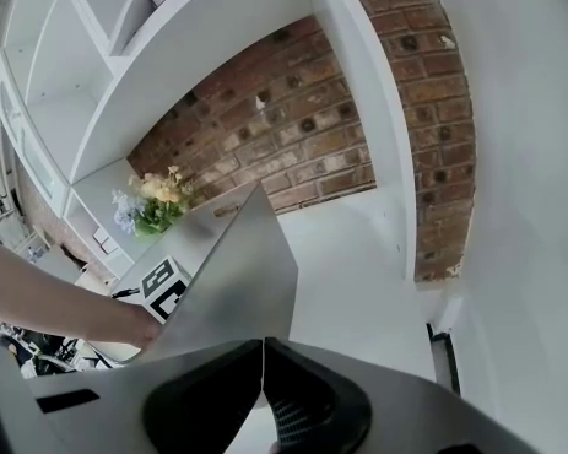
> depth from camera for the brick wall at (334,122)
0.450 m
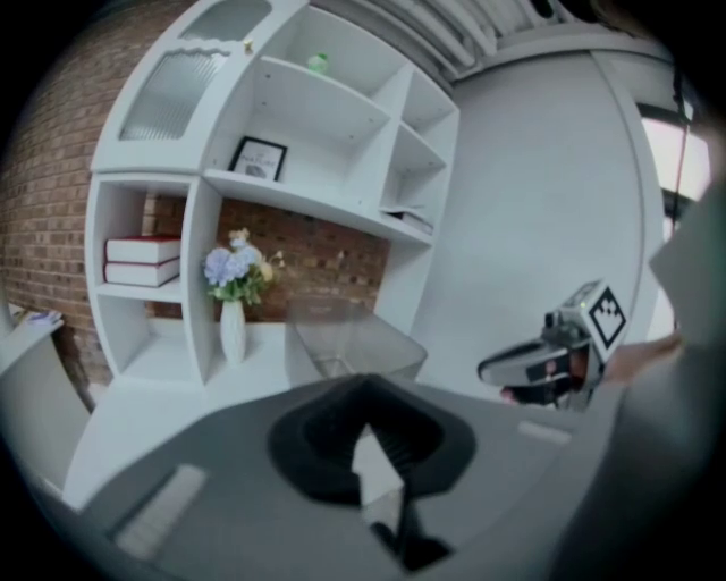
> depth from camera for the box at (352,347)
0.603 m
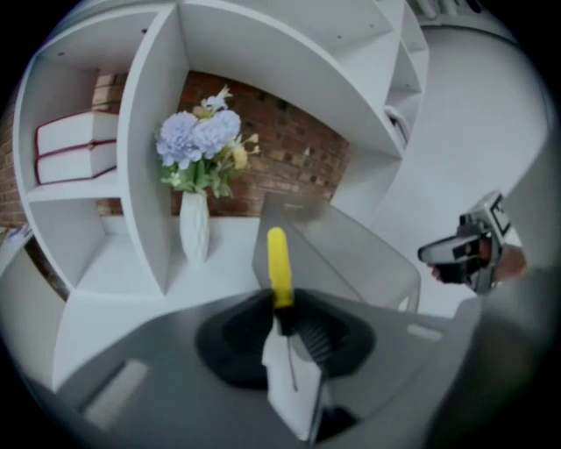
> depth from camera for the box at (351,254)
0.365 m
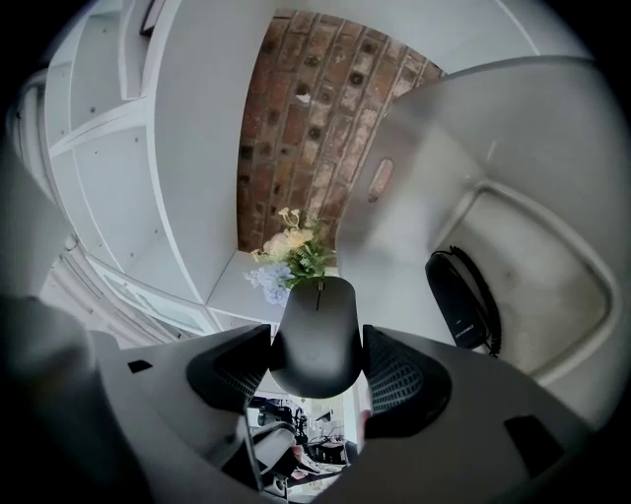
> depth from camera for the black mouse at (317,336)
0.077 m
